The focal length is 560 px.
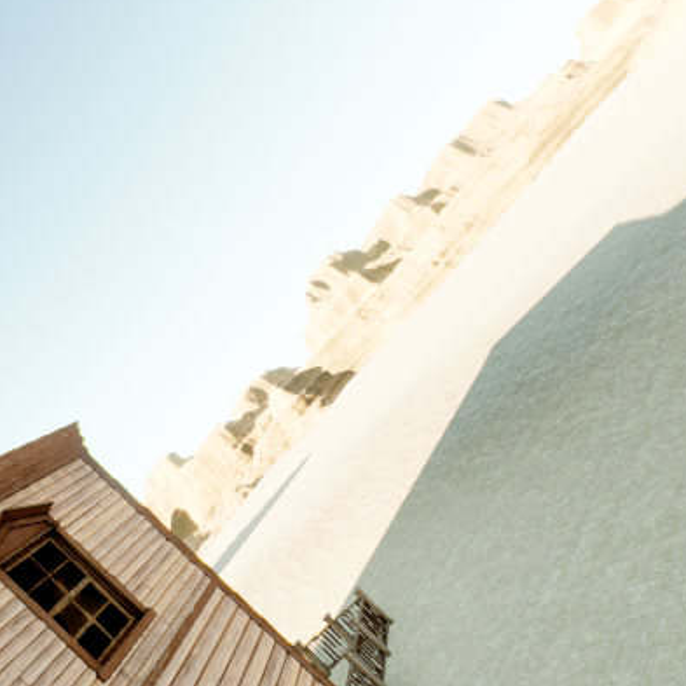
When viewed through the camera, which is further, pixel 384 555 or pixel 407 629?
pixel 384 555

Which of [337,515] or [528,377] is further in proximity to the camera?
[337,515]

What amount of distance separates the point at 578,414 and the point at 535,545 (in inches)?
150

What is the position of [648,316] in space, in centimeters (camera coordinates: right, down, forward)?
(686, -53, 1375)

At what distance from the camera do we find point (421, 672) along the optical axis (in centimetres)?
930

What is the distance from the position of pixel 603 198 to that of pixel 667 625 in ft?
94.3

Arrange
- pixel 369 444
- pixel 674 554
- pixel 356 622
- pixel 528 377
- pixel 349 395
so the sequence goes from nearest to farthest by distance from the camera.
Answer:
pixel 674 554, pixel 356 622, pixel 528 377, pixel 369 444, pixel 349 395

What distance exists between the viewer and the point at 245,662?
757 cm

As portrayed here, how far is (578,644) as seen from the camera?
23.3 ft

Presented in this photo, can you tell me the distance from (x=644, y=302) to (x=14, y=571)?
1449cm

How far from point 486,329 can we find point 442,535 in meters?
17.9

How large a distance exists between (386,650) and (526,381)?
942 cm

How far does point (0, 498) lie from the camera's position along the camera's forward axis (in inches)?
260

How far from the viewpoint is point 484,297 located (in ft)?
130

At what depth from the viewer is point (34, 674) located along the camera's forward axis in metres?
5.28

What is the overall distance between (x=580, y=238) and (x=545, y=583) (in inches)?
882

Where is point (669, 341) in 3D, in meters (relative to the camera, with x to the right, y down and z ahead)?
(6.34, 0.02, 11.90)

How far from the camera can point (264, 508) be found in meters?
53.1

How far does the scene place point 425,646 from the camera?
9.88 meters

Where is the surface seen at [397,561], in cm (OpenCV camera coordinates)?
(133, 562, 1421)

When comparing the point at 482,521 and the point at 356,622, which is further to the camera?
the point at 482,521

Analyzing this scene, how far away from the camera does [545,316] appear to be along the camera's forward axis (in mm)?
21585

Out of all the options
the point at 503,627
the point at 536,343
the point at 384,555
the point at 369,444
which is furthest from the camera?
the point at 369,444
